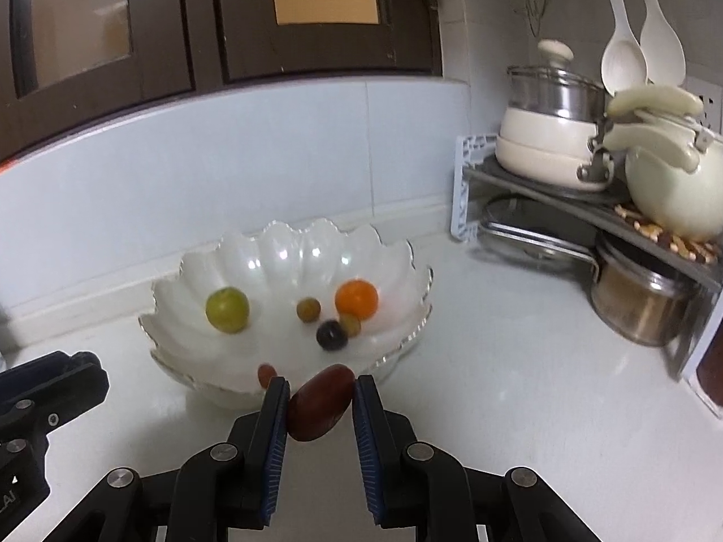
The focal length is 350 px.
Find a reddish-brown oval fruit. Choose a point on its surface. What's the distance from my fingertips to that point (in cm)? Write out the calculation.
Where the fingertips would meet: pixel (323, 387), depth ≈ 12.9 cm
Reddish-brown oval fruit: pixel (320, 402), depth ≈ 11.1 cm
Ahead = object depth − fingertip depth = 11.1 − 12.9 = -1.8 cm
Right of the fingertips ≈ -0.1 cm
Down from the fingertips ≈ 0.0 cm
Total distance = √(ahead² + right² + down²) = √((-1.8)² + (-0.1)² + 0.0²) = 1.8 cm
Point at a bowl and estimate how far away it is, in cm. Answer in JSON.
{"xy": [401, 265], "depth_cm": 36.5}
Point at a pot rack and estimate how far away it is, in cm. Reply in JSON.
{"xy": [598, 209], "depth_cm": 29.1}
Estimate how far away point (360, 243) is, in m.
0.416
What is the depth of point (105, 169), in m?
0.345
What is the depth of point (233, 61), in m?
0.387
